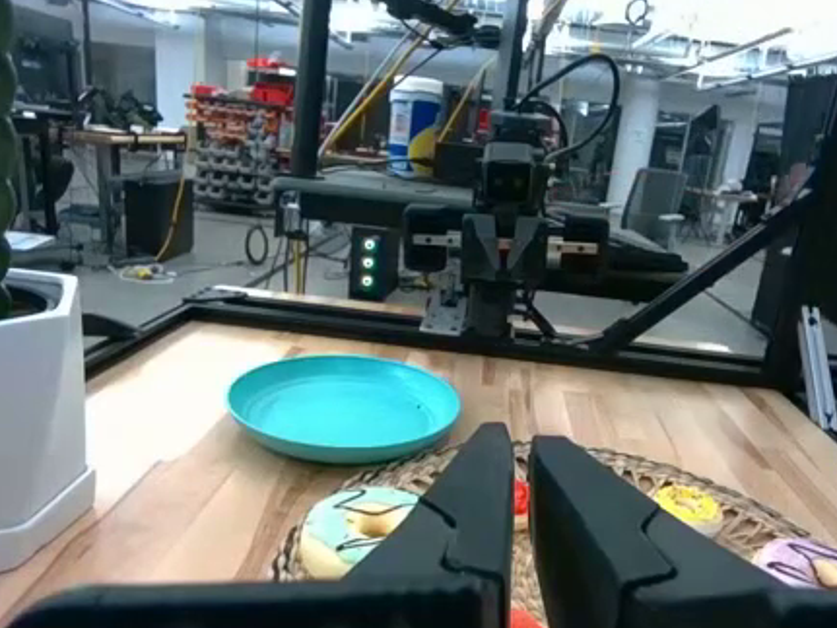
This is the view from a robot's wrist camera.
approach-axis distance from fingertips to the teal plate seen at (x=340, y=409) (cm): 33.1
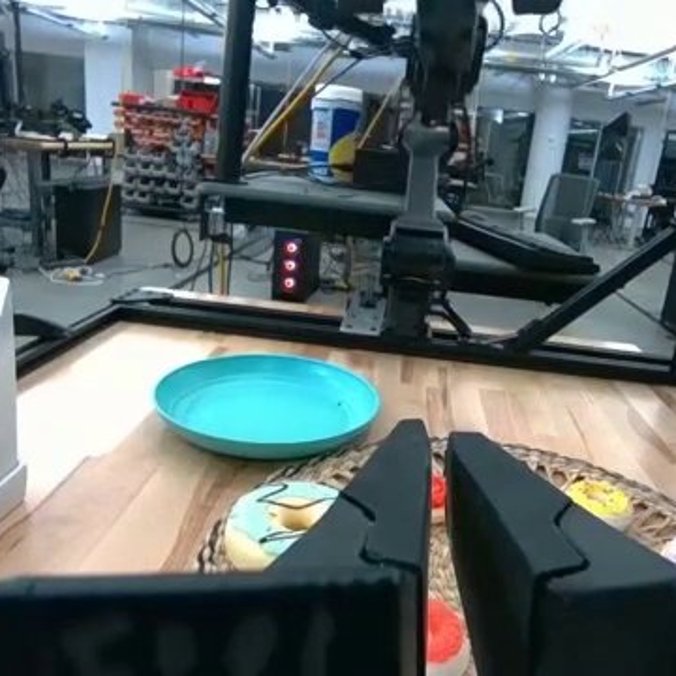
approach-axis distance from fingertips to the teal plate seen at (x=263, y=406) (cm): 33.1
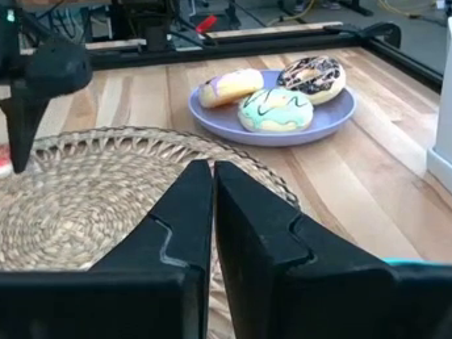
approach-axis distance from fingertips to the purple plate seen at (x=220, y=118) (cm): 38.1
